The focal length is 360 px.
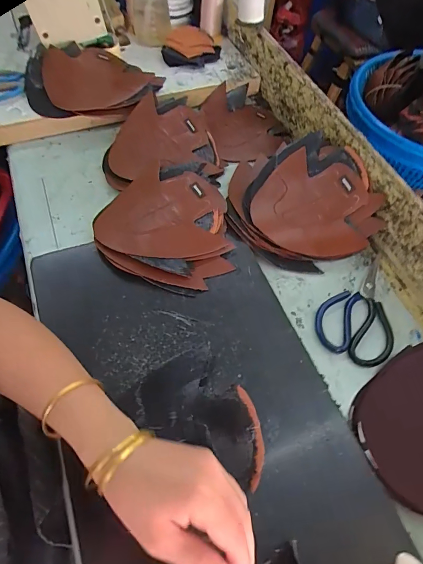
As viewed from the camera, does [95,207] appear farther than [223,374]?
Yes

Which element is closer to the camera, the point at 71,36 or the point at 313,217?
the point at 313,217

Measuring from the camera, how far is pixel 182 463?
0.806ft

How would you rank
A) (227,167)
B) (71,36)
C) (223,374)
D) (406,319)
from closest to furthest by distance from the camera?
(223,374), (406,319), (227,167), (71,36)

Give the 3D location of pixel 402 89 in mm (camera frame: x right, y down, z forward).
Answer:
(546, -549, 1015)

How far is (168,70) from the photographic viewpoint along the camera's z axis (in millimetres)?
725

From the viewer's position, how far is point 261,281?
1.621ft

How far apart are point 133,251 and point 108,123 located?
1.086ft

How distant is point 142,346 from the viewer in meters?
0.431

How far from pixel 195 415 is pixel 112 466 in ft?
0.474

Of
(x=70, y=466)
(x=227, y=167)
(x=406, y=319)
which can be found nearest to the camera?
(x=70, y=466)

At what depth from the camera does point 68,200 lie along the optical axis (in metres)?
0.581

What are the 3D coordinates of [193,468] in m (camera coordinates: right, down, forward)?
(-0.012, 0.126, 0.240)

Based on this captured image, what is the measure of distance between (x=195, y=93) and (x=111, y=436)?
2.119ft

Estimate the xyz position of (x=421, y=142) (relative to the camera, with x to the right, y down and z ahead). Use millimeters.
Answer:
(566, -376, 959)

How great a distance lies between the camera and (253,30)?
69.2cm

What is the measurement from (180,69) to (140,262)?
18.72 inches

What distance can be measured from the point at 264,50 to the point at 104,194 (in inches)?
16.26

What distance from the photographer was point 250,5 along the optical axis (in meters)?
0.615

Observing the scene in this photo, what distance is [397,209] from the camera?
51.1 cm

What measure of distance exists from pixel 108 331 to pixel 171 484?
9.60 inches

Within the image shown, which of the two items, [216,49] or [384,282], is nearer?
[384,282]

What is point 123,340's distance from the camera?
43.4 centimetres
